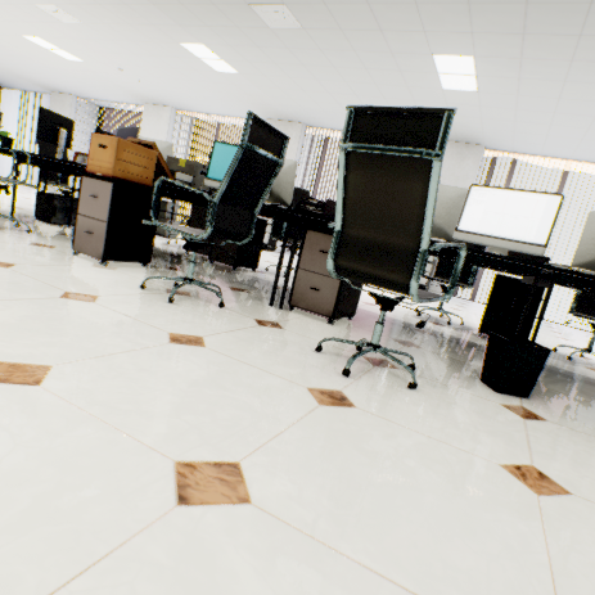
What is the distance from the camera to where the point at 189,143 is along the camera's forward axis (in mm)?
12121

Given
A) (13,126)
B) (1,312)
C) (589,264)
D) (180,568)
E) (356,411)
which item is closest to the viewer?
(180,568)

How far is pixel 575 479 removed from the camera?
137 centimetres

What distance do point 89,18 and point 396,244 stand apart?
23.7 ft

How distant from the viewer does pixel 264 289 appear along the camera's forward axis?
392cm

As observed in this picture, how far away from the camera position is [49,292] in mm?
2221

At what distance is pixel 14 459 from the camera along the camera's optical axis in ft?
2.95

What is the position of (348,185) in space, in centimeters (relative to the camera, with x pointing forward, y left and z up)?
(188, -24, 51)

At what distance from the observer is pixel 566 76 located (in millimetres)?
4644

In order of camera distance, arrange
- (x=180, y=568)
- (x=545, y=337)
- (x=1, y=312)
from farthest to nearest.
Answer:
(x=545, y=337) → (x=1, y=312) → (x=180, y=568)

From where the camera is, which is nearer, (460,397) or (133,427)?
(133,427)

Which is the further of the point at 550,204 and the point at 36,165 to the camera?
the point at 36,165

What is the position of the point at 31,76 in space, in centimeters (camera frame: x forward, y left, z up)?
(1176, 727, 604)

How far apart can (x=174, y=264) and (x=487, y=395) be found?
3.19 meters

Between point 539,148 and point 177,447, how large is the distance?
8.29 metres

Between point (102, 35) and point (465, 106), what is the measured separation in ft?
20.0

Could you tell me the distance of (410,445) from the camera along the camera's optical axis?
53.7 inches

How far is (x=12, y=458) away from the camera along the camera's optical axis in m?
0.90

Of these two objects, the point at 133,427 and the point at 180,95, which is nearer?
the point at 133,427

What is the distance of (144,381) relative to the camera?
4.64 ft

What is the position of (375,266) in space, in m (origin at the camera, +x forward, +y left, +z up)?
(1.87, -0.36, 0.14)

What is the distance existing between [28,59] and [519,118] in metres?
10.7

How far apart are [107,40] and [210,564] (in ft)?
28.8
